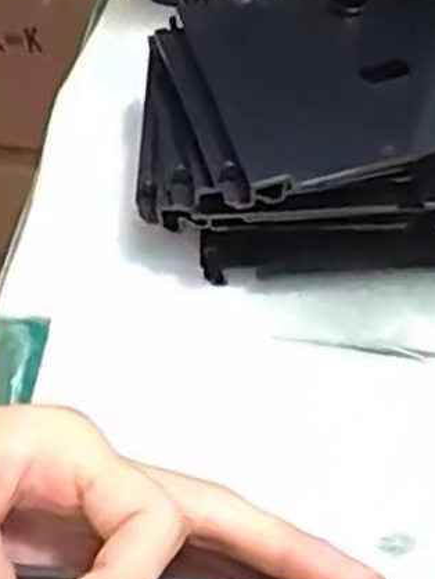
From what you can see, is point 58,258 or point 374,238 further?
point 58,258

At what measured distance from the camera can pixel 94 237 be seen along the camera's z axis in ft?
2.128

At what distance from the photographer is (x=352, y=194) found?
1.277 feet

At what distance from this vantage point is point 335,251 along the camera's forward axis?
1.363ft

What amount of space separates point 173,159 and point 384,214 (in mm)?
102

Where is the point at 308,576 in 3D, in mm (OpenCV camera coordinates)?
(23, 74, 216)

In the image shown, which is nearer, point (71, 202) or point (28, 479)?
point (28, 479)

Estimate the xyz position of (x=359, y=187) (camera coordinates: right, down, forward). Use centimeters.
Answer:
(6.4, -4.5, 38.6)

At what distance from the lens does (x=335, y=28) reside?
41.0 cm

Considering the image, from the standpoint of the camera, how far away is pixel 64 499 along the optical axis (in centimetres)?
22.5

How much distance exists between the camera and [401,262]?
41.7 cm

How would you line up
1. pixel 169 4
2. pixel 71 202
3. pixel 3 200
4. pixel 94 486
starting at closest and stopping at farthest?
1. pixel 94 486
2. pixel 169 4
3. pixel 71 202
4. pixel 3 200

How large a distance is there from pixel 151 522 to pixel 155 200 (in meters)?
0.225

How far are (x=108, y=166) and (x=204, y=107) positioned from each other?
0.219 metres

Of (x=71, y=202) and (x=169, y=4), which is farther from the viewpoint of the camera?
(x=71, y=202)

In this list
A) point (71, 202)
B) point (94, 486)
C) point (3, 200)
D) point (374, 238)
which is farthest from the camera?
point (3, 200)

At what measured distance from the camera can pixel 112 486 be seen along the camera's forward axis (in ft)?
0.718

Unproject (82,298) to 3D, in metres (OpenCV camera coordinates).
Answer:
(-0.103, 0.007, 0.667)

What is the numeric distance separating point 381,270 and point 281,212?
59 mm

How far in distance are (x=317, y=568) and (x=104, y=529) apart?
0.055 m

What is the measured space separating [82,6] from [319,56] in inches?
16.27

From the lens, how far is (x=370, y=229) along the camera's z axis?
0.406 metres

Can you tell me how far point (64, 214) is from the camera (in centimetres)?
64.5
